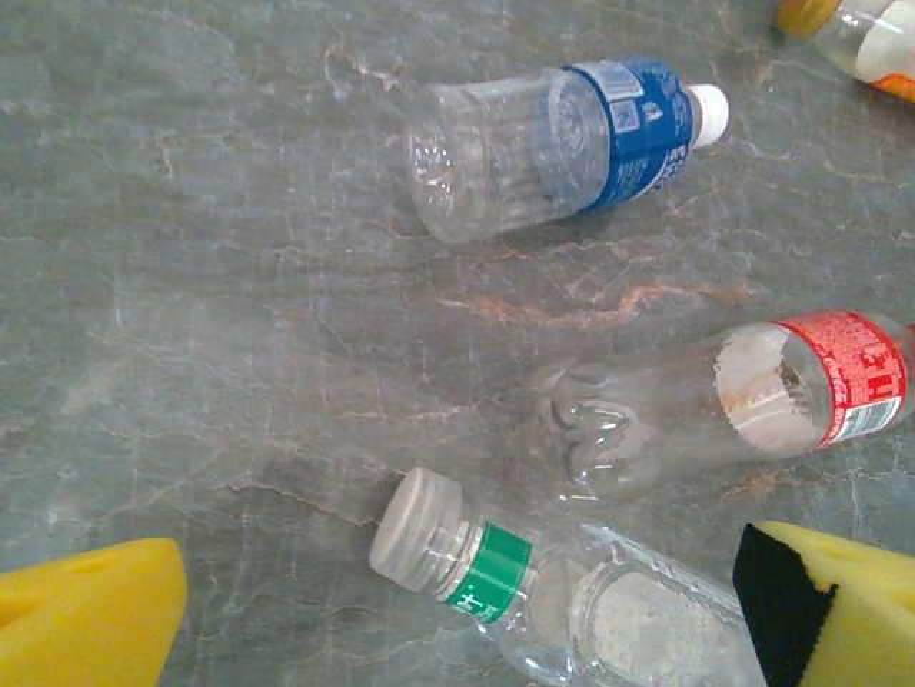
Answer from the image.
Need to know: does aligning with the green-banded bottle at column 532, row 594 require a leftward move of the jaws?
No
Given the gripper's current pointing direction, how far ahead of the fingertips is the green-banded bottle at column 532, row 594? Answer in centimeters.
Moving straight along its axis, the tool tip reaches the level of the green-banded bottle at column 532, row 594 after 6.5 cm.
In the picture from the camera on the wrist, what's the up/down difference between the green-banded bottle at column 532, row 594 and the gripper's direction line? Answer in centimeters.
From the hand camera's perspective, the green-banded bottle at column 532, row 594 is offset from the gripper centerline by 8.7 cm down.
